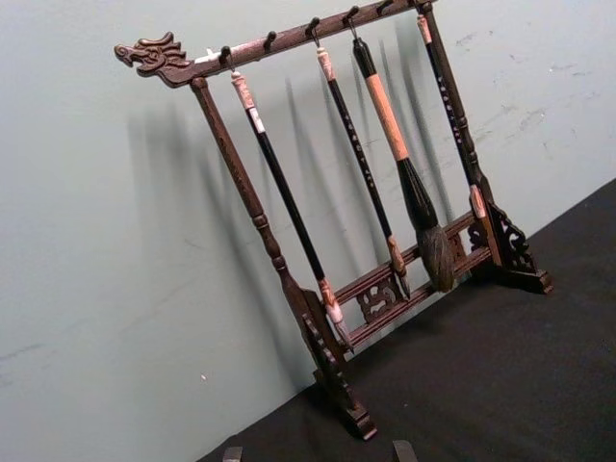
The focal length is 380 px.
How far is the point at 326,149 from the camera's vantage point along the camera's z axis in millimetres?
383

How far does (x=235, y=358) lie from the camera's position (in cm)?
39.2

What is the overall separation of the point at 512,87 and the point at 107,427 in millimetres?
569

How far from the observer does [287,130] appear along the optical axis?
36.5 cm

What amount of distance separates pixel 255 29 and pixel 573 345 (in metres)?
0.41

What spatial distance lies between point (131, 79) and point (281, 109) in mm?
131

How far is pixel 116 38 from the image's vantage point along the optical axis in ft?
1.02

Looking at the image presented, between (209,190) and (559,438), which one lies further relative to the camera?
(209,190)

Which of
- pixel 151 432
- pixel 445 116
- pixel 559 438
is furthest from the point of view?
pixel 445 116

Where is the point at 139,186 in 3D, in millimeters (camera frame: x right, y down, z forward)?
(-151, -35, 335)

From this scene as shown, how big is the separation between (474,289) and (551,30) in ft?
1.05

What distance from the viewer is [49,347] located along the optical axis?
1.096 feet

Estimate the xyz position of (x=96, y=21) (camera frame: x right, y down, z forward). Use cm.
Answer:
(-17.2, -16.5, 30.3)

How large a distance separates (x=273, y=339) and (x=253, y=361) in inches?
1.22

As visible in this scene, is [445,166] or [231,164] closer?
[231,164]

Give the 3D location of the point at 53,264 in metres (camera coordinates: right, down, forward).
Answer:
(-0.221, 0.034, 0.324)

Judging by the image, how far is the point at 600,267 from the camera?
399mm

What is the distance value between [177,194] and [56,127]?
4.26 inches

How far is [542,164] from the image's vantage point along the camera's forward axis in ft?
1.58

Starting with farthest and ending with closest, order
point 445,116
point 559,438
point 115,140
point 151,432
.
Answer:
1. point 445,116
2. point 151,432
3. point 115,140
4. point 559,438

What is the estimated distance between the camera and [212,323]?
0.38 meters

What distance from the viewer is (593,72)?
18.98 inches

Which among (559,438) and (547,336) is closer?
(559,438)
